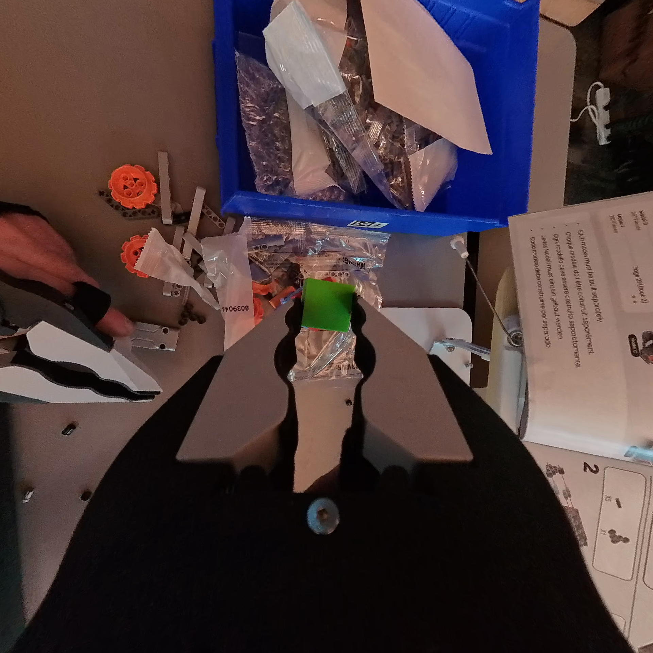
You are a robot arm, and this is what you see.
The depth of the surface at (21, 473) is 26 centimetres.
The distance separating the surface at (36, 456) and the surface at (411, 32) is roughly 51 centimetres.
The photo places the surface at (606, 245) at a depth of 17 centimetres.
